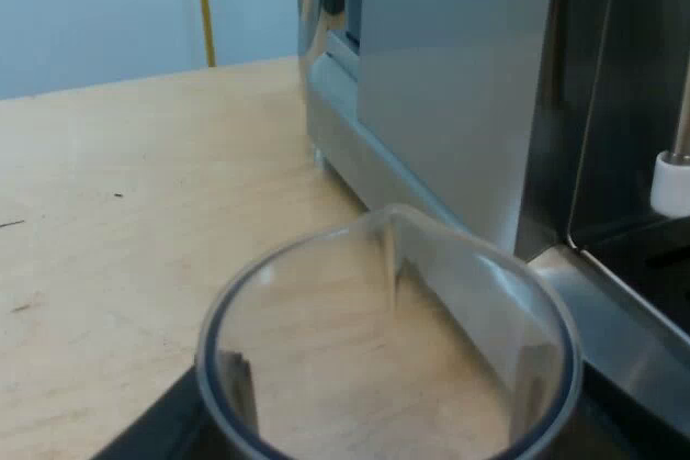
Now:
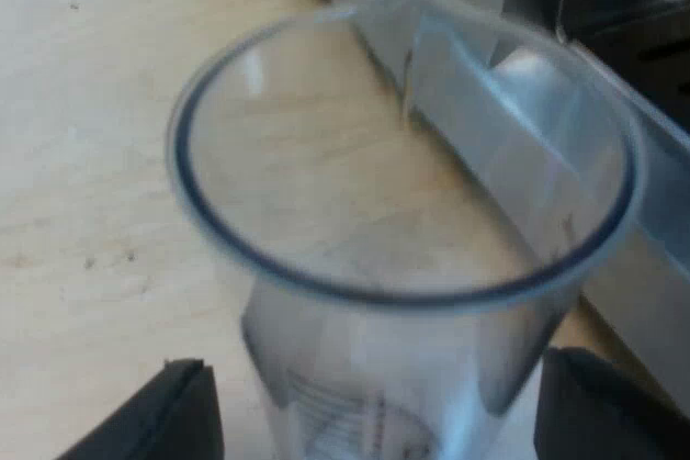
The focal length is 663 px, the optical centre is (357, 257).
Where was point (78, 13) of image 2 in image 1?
[123, 202]
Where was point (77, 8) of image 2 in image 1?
[122, 197]
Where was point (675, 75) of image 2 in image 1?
[682, 282]
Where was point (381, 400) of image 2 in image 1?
out of view
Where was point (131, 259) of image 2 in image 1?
hidden
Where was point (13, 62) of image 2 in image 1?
[60, 250]
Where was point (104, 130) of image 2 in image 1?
[142, 317]
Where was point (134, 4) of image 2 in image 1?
[174, 195]
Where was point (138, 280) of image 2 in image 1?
out of view
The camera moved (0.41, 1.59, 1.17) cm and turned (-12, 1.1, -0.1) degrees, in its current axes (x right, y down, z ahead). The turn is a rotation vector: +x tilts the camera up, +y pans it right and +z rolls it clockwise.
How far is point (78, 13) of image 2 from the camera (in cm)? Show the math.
Same point in image 1: (123, 202)
Lens distortion: small
Without the rotation = (123, 202) rotated by (12, -1.1, 0.1) degrees = (99, 56)
Parallax in y = 56 - 13 = 43 px
Pixels from centre = 56 - 257 = -201 px
Depth = (focal length · move down - pixels from centre · move ahead) / parallax = (663 · 1.59 - (-201) · 1.17) / 43 = (1054.17 - (-235.17)) / 43 = 1289.34 / 43 = 30.0 cm
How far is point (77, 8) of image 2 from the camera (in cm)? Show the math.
Same point in image 1: (122, 197)
Lens distortion: small
Without the rotation = (122, 197) rotated by (12, -1.1, 0.1) degrees = (97, 51)
Parallax in y = 51 - 8 = 43 px
Pixels from centre = 51 - 257 = -206 px
Depth = (focal length · move down - pixels from centre · move ahead) / parallax = (663 · 1.59 - (-206) · 1.17) / 43 = (1054.17 - (-241.02)) / 43 = 1295.19 / 43 = 30.1 cm
